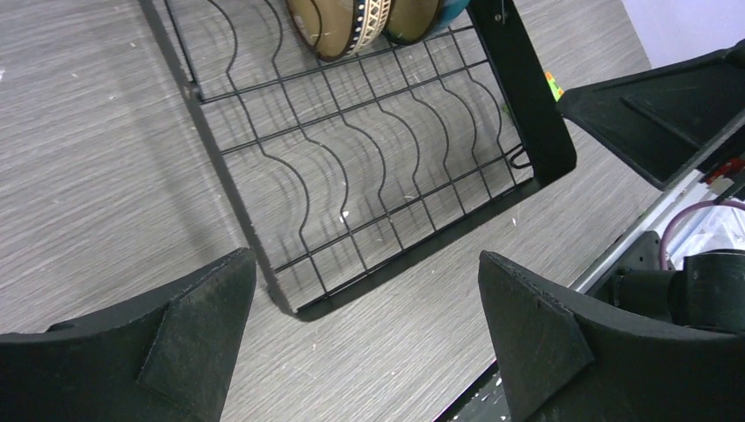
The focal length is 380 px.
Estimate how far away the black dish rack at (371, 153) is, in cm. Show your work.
Actual span ~ 28.7 cm
Edge pixels: (213, 166), (524, 27)
Apparent span = sqrt((524 - 213)**2 + (166 - 27)**2) = 341 px
Depth = focal length * actual span / apparent span = 380 * 28.7 / 341 = 32.0 cm
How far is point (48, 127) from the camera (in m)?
0.241
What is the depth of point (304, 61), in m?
0.317
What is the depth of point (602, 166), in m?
0.456
